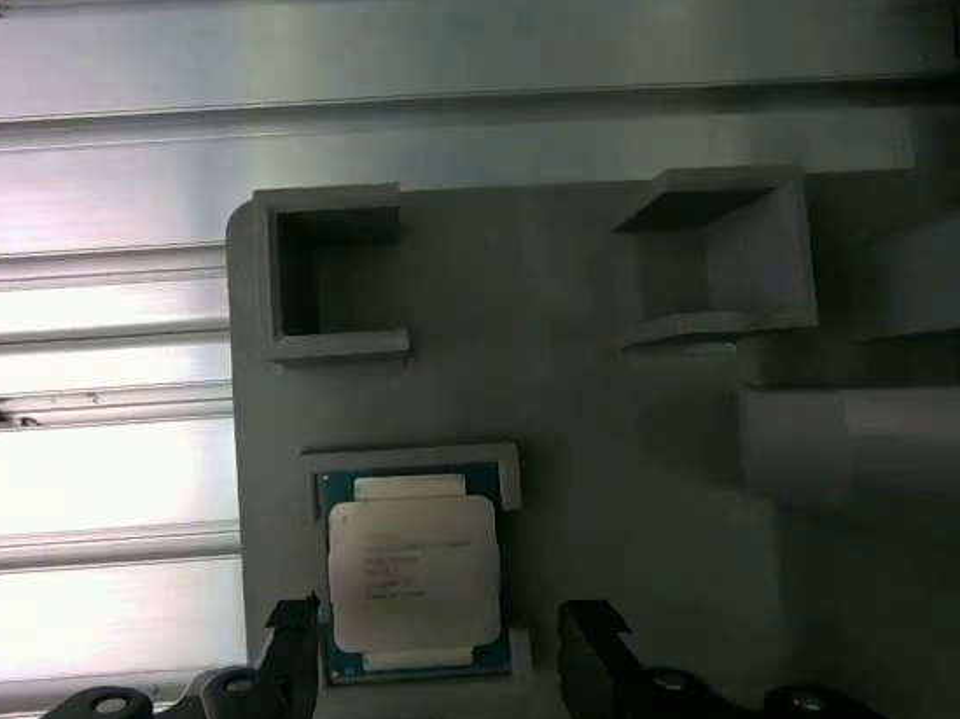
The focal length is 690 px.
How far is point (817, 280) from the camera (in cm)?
19.6
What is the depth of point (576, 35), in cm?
20.3
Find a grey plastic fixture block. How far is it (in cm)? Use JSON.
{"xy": [721, 252], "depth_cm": 18.6}
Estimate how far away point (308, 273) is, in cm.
18.3
